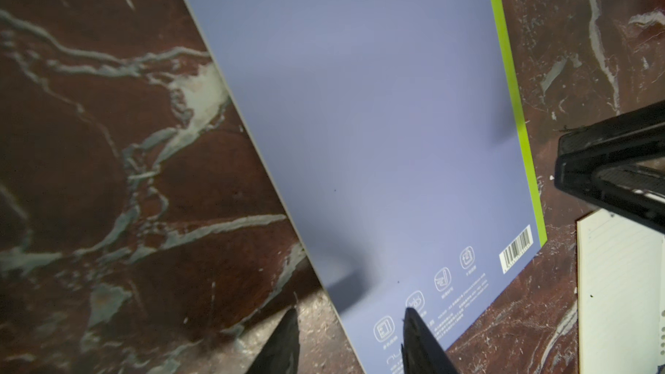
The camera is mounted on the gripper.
If we only count the gripper's forward direction, how far is the violet notebook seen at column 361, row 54 from the fingertips in cm? Answer: 5.7
Is my end effector aligned on the violet notebook inside 5 centimetres? Answer: nope
